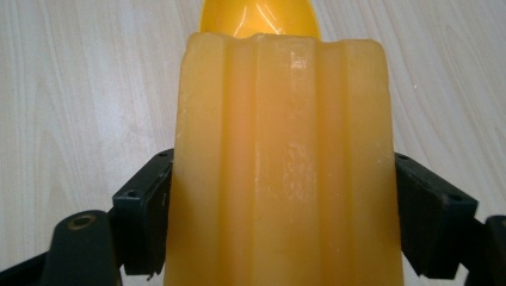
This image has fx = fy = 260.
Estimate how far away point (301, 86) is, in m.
0.080
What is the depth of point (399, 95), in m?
0.220
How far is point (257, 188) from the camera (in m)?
0.074
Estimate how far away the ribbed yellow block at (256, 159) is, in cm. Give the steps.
Actual size ≈ 6.6 cm
Opposite edges: (174, 159), (393, 159)
Size in the image = 393 − 174 = 219 px
Depth = focal length × actual size / size in the image = 260 × 6.6 / 219 = 7.8 cm
